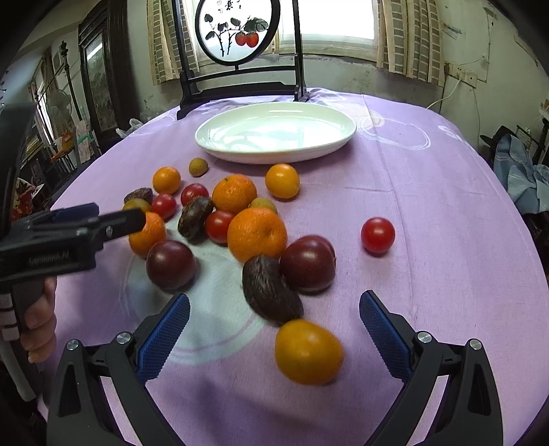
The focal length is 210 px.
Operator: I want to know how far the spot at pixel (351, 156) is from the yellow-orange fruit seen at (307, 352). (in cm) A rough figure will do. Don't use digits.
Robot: twenty-six centimetres
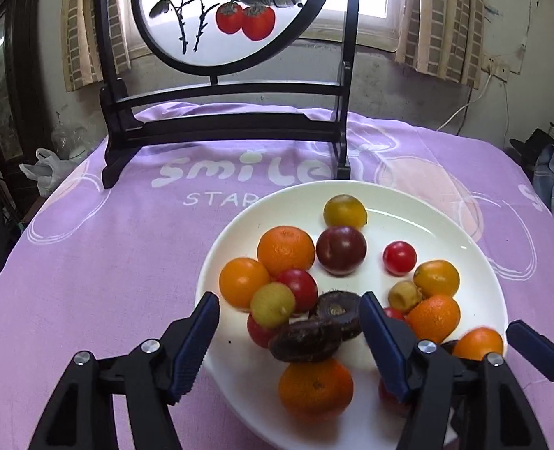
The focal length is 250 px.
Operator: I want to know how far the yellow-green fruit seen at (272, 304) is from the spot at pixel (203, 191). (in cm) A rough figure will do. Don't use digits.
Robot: nineteen centimetres
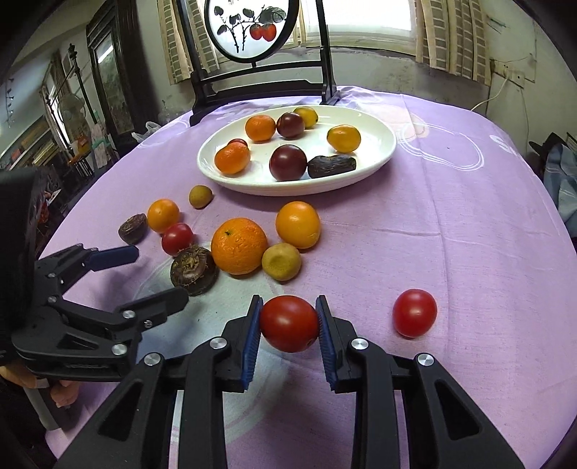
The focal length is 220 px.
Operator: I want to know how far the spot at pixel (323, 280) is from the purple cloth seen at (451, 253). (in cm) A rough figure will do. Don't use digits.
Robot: twelve centimetres
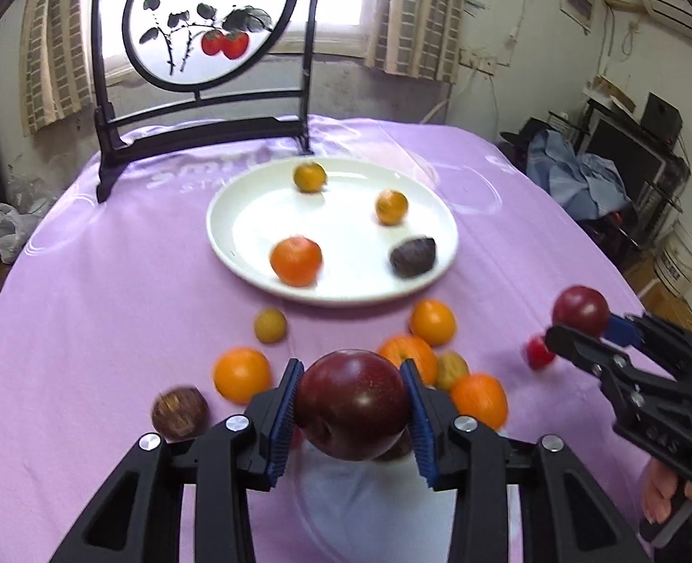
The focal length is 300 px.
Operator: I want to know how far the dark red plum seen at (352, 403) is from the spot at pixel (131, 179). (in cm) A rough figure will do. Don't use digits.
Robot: fifty-one centimetres
